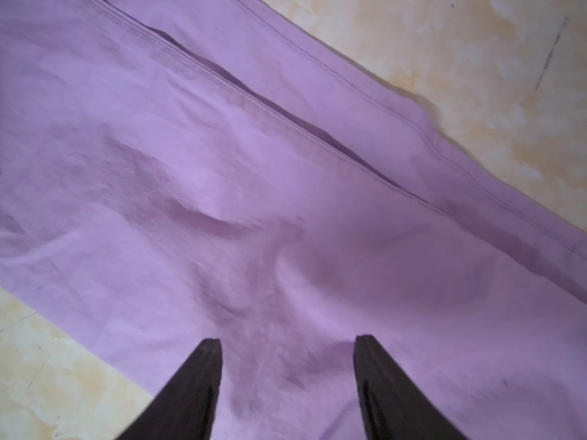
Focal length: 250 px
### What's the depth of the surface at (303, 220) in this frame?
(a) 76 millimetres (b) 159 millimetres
(b) 159 millimetres

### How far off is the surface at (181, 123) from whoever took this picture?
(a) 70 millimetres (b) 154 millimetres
(b) 154 millimetres

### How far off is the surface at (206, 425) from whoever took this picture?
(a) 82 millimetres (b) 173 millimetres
(a) 82 millimetres

